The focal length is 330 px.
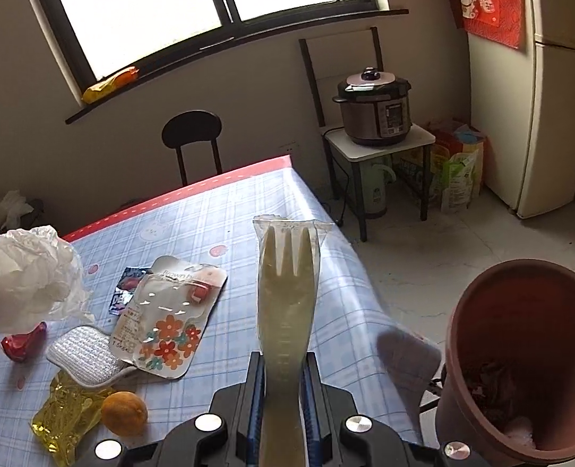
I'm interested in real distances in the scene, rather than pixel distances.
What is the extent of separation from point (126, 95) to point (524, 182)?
1769mm

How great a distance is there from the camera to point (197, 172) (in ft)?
4.869

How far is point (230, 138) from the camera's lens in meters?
1.435

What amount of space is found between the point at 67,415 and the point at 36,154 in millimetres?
1392

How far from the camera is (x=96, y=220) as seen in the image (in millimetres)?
1454

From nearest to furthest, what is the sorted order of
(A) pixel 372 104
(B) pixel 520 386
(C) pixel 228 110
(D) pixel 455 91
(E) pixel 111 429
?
(E) pixel 111 429 < (B) pixel 520 386 < (A) pixel 372 104 < (C) pixel 228 110 < (D) pixel 455 91

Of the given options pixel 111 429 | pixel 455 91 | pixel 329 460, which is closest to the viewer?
pixel 329 460

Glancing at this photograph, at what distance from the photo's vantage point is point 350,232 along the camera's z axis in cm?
150.8

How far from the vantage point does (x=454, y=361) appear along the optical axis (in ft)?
0.929

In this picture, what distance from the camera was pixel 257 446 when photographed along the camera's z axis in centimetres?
7.3

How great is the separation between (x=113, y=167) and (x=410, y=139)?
128.7 cm

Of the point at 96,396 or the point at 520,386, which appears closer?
the point at 96,396

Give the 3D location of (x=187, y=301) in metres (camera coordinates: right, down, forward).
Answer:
(-0.124, 0.082, 0.385)

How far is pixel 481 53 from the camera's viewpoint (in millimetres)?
1131

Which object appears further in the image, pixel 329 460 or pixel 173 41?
pixel 173 41

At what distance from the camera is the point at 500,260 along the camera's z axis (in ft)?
3.868

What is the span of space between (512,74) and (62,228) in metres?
2.226

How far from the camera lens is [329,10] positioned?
1281mm

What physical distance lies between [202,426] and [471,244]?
1473 mm

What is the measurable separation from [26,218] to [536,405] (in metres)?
1.757

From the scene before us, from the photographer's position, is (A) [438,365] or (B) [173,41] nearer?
(A) [438,365]

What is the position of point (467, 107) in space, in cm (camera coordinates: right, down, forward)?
(99.9, -73.5, 153.8)

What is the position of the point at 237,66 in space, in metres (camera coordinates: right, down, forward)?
(-0.204, -0.714, 1.242)
